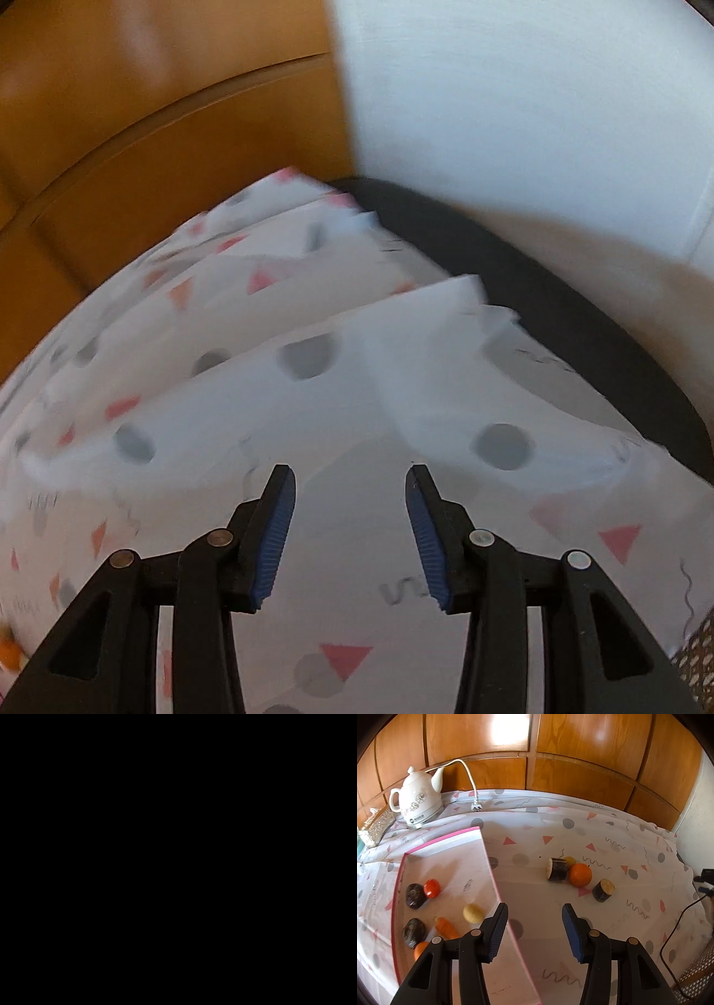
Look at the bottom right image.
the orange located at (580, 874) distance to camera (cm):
20.6
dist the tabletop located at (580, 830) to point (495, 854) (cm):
21.8
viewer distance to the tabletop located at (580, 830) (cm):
32.6
